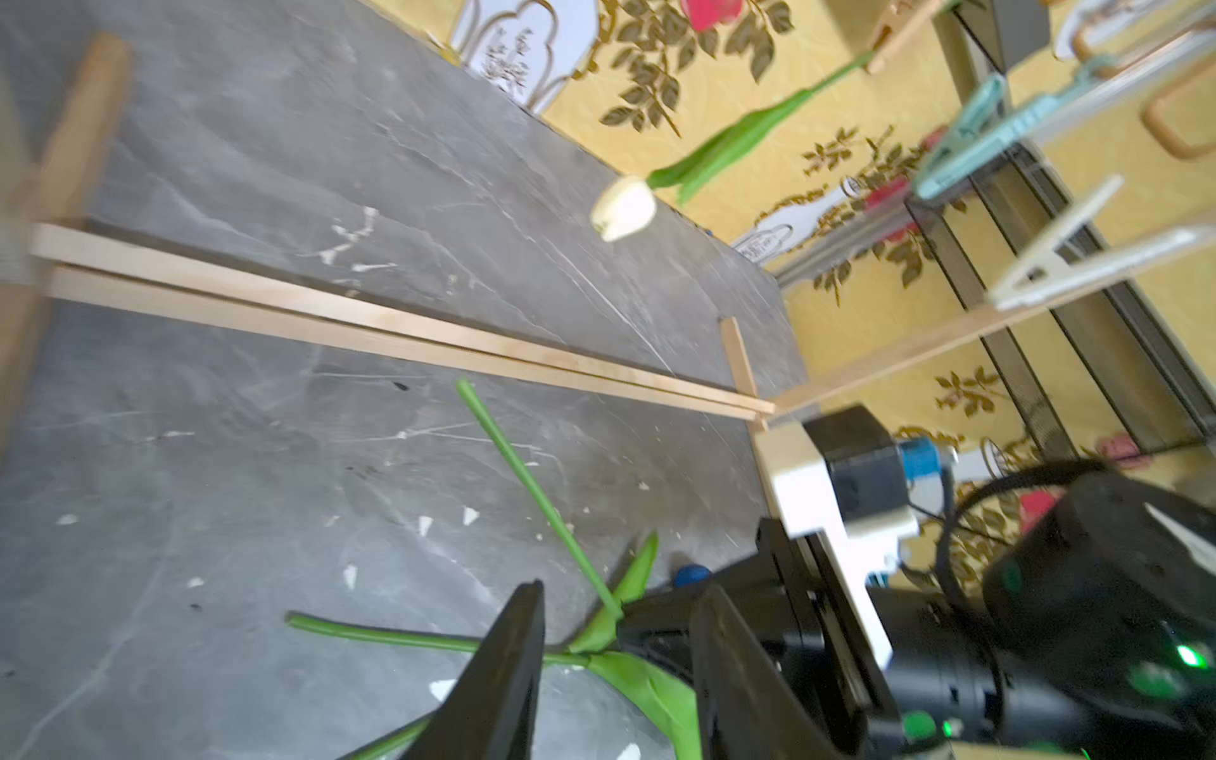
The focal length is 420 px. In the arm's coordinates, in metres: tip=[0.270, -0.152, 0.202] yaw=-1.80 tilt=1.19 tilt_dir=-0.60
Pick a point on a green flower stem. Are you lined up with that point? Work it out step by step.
Green flower stem: pixel (301, 621)
Spot straight below the gripper: (358, 640)
Error right in the picture ~ -0.027 m
Error up in the picture ~ 0.006 m
Picture right, in the arm's axes = (cos(yaw), sin(yaw)) = (cos(-1.80), sin(-1.80)) = (-0.227, -0.974)
Picture up, in the arm's axes = (-sin(yaw), cos(yaw)) = (0.974, -0.227)
Move = error right * picture right + error up * picture up = -0.027 * (-0.227, -0.974) + 0.006 * (0.974, -0.227) = (0.012, 0.025) m
Target = tip + move = (0.270, -0.152) + (0.012, 0.025) = (0.282, -0.127) m
Length of the move = sqrt(0.012**2 + 0.025**2) = 0.028 m
Lined up (within 0.02 m)? 0.028 >= 0.02, so no
